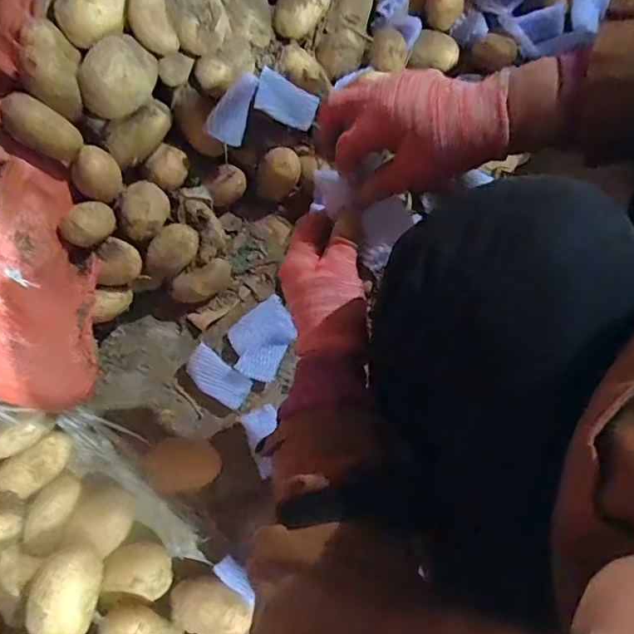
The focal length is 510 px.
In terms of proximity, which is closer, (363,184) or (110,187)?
(363,184)

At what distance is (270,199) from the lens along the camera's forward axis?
2.590ft

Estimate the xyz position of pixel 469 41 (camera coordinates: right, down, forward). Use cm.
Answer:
(23.7, -42.6, 78.8)

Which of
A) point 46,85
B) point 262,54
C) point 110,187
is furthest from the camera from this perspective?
point 262,54

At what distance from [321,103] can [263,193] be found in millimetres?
156

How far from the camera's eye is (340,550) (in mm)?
298

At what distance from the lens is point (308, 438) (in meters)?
0.35

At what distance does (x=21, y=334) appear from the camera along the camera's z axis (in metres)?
0.57

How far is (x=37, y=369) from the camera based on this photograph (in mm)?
576

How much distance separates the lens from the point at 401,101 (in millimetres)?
352

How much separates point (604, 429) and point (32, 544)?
25.50 inches

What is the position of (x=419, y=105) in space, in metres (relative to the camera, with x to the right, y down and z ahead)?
(0.070, -0.145, 0.349)

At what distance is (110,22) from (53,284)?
12.22 inches

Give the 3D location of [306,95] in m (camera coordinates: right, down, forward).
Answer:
(-0.015, -0.311, 0.713)

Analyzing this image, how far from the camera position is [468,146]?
0.35 meters

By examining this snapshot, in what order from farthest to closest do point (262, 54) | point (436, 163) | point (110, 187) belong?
point (262, 54), point (110, 187), point (436, 163)

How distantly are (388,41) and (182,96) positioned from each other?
0.32m

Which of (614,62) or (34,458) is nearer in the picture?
(614,62)

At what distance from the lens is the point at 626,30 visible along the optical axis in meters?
0.31

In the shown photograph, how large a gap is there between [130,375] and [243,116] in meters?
0.39

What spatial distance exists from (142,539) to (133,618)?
94 mm

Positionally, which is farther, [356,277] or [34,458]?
[34,458]

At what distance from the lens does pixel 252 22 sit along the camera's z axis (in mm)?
714
